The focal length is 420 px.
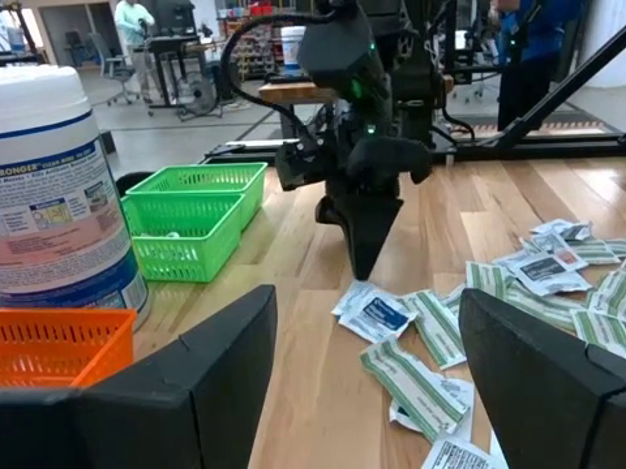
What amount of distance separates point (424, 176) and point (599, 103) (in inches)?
184.41

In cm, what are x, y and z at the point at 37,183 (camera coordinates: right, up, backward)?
(-18.3, 3.4, -29.0)

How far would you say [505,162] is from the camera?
698mm

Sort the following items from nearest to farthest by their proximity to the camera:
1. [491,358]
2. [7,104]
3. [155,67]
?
[491,358], [7,104], [155,67]

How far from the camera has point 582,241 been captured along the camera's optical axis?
43.7cm

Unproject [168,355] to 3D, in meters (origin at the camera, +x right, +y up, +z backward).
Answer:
(-0.023, -0.020, -0.070)

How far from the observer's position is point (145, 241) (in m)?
0.424

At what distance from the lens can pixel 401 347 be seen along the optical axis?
0.326 metres

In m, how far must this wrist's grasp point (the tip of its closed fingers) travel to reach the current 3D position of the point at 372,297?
0.280

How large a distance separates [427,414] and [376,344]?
0.071 m

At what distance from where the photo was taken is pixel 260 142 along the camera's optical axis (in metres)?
0.905

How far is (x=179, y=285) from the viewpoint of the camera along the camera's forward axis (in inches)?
17.39

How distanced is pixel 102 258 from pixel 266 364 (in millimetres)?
285

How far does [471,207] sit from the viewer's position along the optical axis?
54.8cm

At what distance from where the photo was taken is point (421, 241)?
479 millimetres

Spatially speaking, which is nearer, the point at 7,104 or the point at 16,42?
the point at 7,104

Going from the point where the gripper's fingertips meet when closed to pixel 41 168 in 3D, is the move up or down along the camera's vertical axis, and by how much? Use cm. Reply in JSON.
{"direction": "up", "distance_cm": 6.4}

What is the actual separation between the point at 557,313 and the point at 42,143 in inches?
16.02

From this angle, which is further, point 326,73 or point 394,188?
point 394,188

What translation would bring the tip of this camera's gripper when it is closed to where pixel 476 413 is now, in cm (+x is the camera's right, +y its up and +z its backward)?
(8.9, -9.6, -15.7)

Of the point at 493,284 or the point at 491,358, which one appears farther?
the point at 493,284

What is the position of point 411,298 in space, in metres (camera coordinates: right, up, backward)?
(0.090, -0.059, -0.379)

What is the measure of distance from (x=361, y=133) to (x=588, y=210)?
1.081 ft

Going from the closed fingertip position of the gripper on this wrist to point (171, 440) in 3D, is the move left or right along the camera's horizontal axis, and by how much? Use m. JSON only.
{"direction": "left", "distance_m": 0.034}

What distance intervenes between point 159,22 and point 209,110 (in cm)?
98.3

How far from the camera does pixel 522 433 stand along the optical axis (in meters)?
0.077

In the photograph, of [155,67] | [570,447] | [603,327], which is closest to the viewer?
[570,447]
